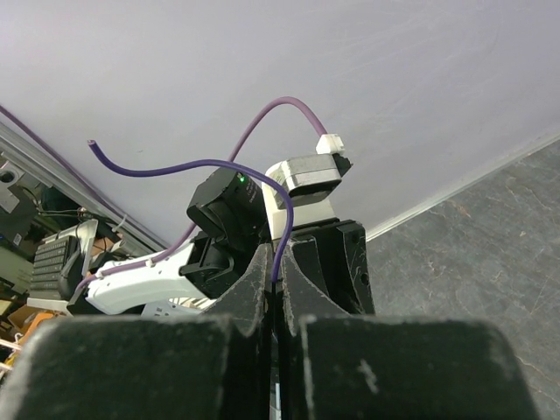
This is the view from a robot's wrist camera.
Distance of the spot at (249, 63) relative to the spot at (468, 157)? Use centimeters.

Roughly 48.8 cm in a straight line.

Need the camera-distance difference: the spot at (60, 271) minus the spot at (249, 63). Use centimeters.

Around 15.8 cm deeper.

In this picture, how far from the camera is the spot at (28, 141)? Use centimeters.

Maybe 65.4 cm.

